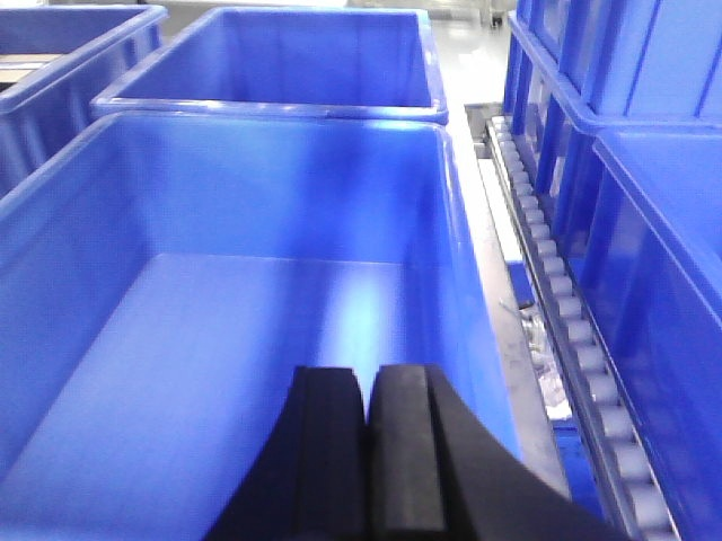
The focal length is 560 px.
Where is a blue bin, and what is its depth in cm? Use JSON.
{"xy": [246, 61], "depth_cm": 92.2}
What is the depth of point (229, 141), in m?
0.515
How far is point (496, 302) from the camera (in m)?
0.518
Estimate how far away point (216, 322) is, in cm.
50.5
